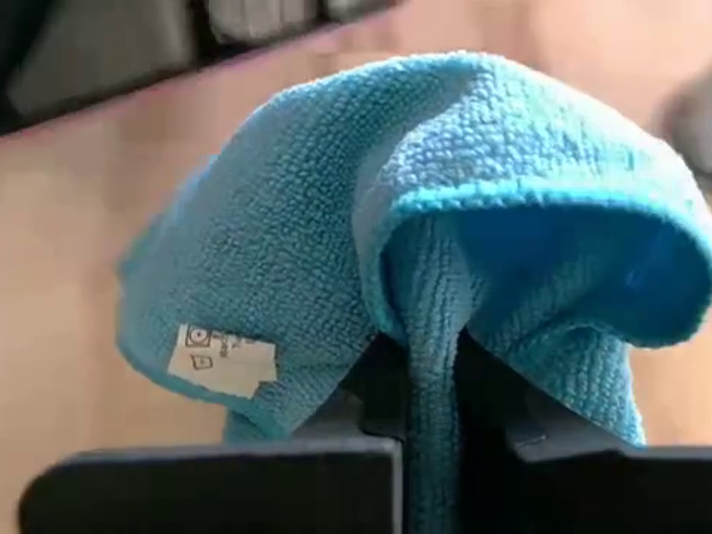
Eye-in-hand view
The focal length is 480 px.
How far is the spot at <306, 220> from me, looking through this camera?
A: 0.103 metres
B: 0.150 metres
C: 0.217 metres
D: 0.315 metres
-> A
What's the z-distance of the spot at <485, 230> from the camera?
A: 0.044 metres
B: 0.089 metres
-> B
How far away from the viewer does the spot at <573, 249> sit?
A: 0.135 metres
B: 0.198 metres
C: 0.092 metres
-> C
depth of the spot at <675, 472>
A: 0.016 metres
B: 0.008 metres
C: 0.033 metres
D: 0.067 metres
-> C
